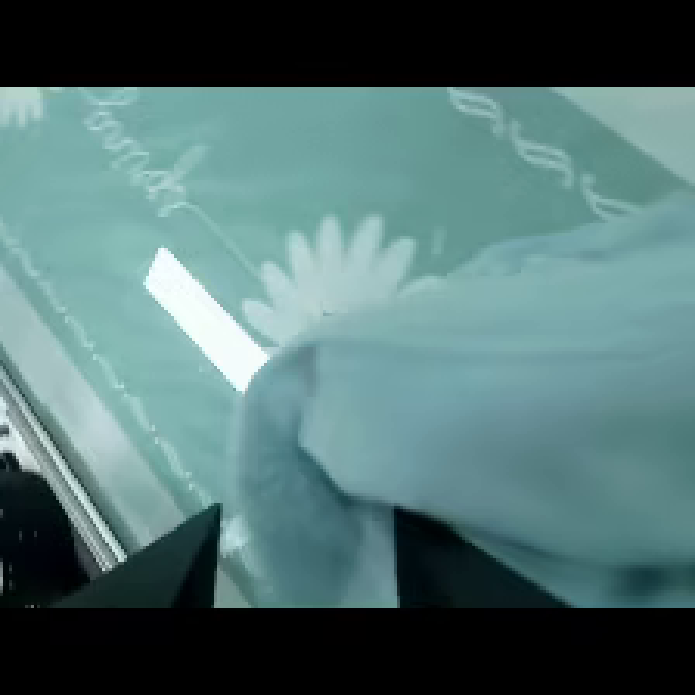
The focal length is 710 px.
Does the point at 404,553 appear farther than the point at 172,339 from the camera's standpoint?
No

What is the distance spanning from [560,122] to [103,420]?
313 mm

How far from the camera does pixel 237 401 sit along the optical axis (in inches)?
14.30

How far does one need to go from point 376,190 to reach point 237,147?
86 mm

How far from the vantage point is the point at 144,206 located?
1.291 feet

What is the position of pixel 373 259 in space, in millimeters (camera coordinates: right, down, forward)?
(30, -53, 298)

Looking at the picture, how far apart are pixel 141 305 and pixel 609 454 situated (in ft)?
0.866

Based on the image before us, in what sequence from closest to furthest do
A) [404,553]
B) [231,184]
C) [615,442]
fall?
[404,553]
[615,442]
[231,184]

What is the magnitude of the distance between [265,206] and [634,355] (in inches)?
6.97

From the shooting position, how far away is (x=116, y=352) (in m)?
0.427

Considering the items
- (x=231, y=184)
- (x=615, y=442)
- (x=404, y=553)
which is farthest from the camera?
(x=231, y=184)

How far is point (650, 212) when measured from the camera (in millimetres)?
228

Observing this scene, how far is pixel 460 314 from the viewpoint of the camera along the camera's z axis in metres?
0.272

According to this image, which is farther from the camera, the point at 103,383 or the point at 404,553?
the point at 103,383

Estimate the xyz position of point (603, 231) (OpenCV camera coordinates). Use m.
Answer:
(0.100, -0.052, 0.237)

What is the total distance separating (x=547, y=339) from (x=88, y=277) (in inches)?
11.41

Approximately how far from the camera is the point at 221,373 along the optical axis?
14.52 inches

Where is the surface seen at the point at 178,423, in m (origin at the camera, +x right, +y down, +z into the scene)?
(-0.069, 0.021, 0.397)

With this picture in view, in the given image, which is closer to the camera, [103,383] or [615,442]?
[615,442]

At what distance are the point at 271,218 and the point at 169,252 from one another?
0.255 ft

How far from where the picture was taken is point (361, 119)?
0.965ft

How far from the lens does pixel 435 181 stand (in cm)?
27.5

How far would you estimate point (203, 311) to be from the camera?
372 mm
